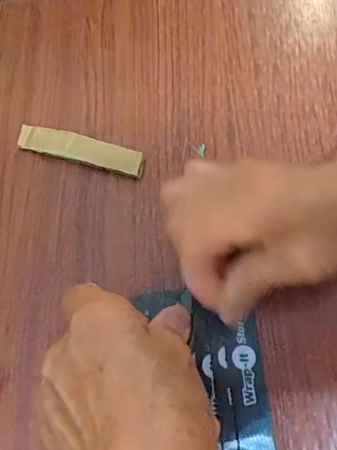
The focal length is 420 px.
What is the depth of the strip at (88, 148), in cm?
27.8
